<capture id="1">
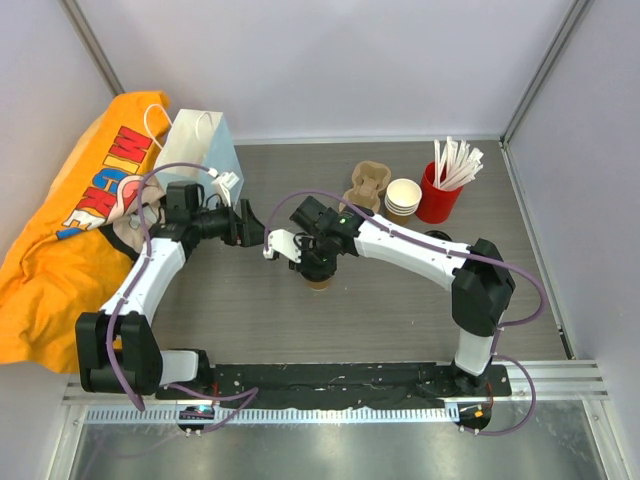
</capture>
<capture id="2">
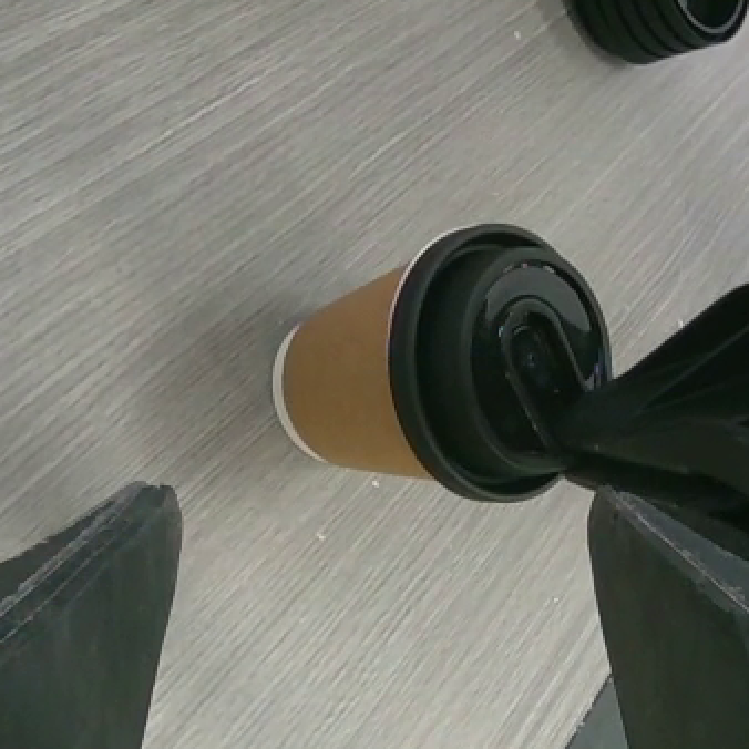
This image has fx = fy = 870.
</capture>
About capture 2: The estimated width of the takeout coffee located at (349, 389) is 4 inches.
